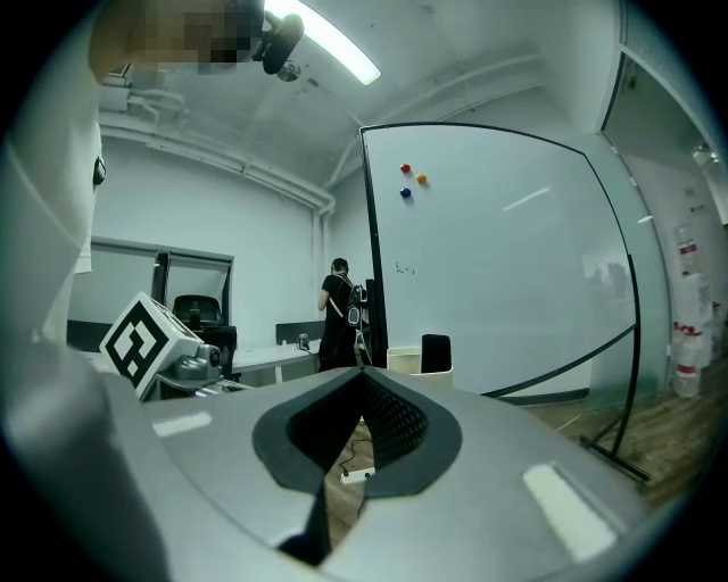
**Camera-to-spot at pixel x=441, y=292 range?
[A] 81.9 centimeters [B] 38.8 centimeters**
B

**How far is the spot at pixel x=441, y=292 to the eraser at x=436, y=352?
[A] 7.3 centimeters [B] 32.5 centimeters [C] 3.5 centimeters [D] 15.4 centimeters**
D

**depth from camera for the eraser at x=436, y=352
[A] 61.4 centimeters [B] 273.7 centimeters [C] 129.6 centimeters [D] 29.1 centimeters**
D

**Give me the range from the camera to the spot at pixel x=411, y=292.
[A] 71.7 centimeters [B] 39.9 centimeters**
B

